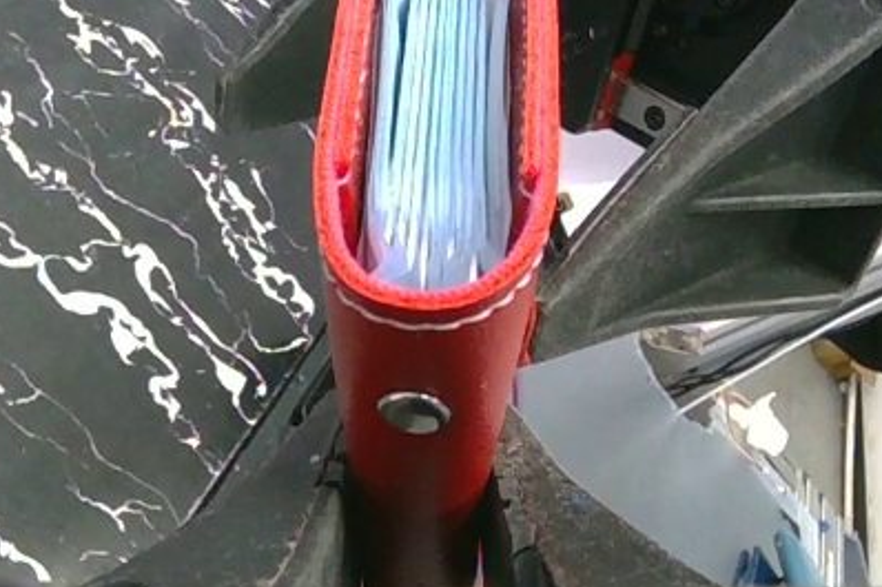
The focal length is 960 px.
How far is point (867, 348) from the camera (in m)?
1.42
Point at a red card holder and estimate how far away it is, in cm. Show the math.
Pixel: (428, 348)
Endpoints: (327, 285), (535, 299)
Apparent span = √((535 − 327)² + (299 − 285)²) = 208 px
Real span ≈ 1.9 cm
Distance = focal length × real span ÷ apparent span = 960 × 1.9 ÷ 208 = 8.8 cm
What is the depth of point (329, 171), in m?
0.09
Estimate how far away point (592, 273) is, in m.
0.15
